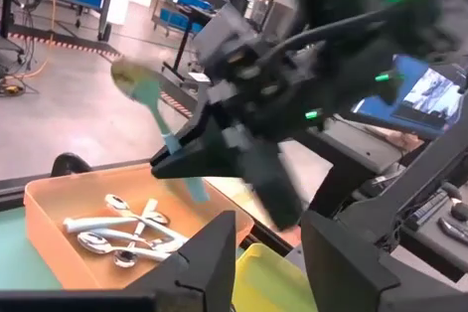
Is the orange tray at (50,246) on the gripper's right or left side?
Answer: Easy: left.
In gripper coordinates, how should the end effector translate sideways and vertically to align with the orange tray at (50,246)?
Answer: Go 8.5 inches to the left and 5.5 inches down.
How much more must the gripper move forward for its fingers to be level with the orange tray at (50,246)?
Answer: 7.7 inches or so.
